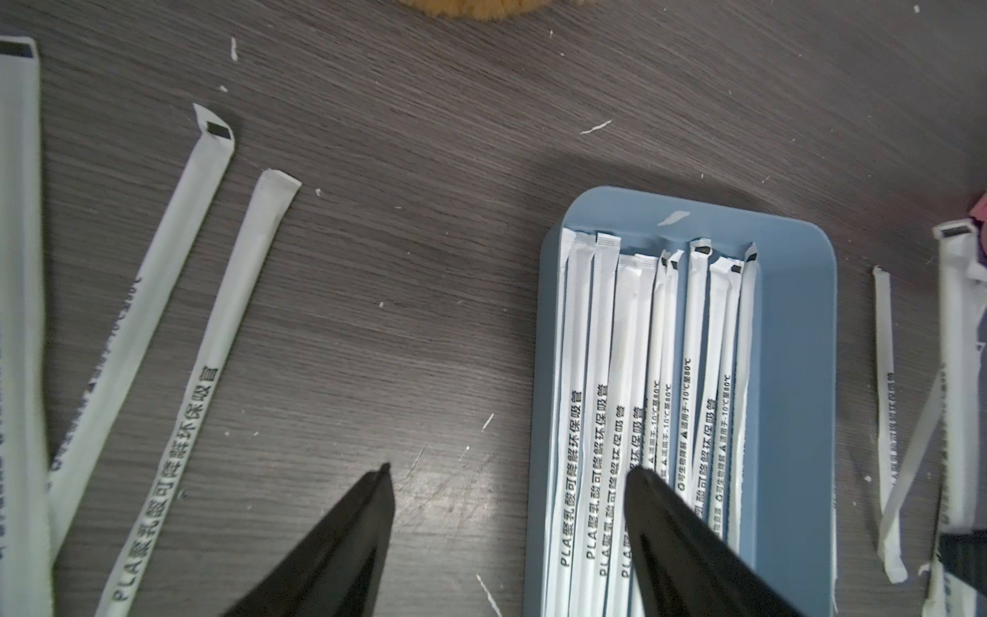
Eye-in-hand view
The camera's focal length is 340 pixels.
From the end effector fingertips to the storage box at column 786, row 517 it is 24.4 cm.
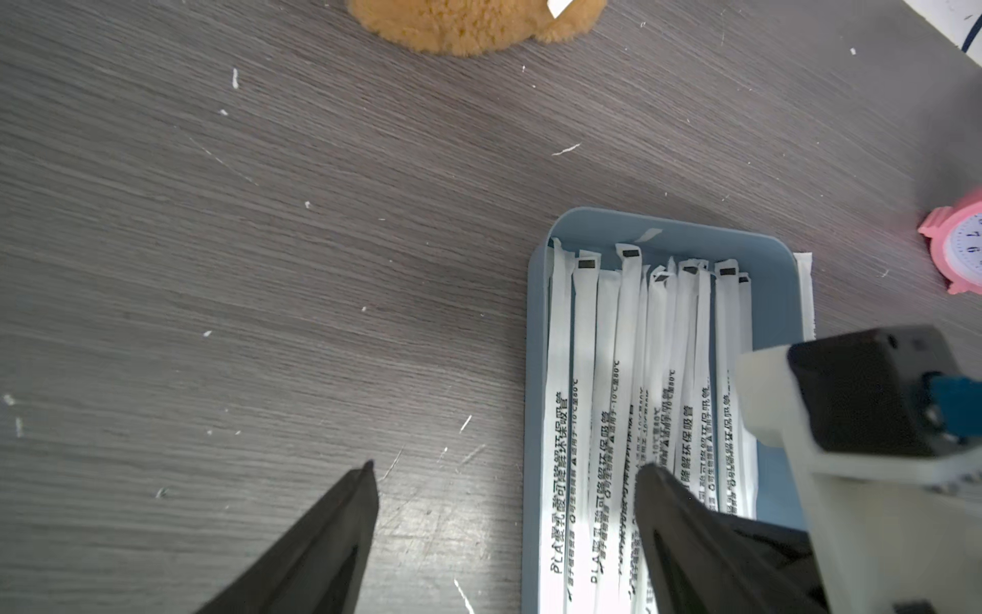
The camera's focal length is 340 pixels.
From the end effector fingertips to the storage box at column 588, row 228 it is 14.8 cm.
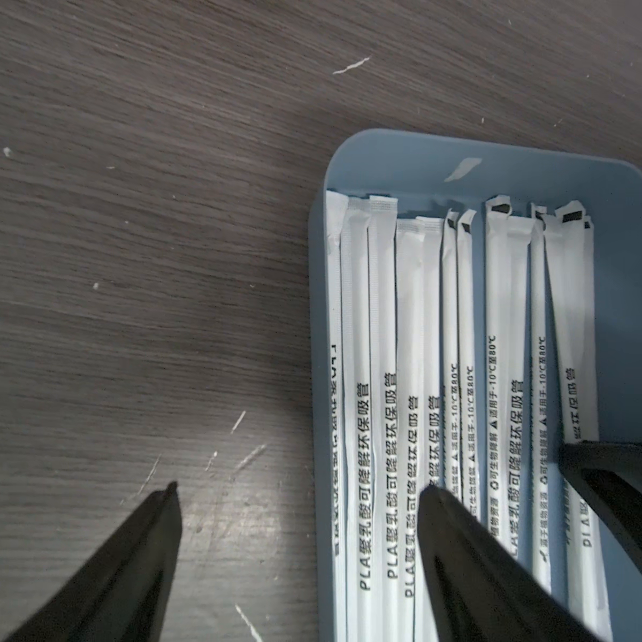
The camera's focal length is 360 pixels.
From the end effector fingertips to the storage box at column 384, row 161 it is 13.7 cm.
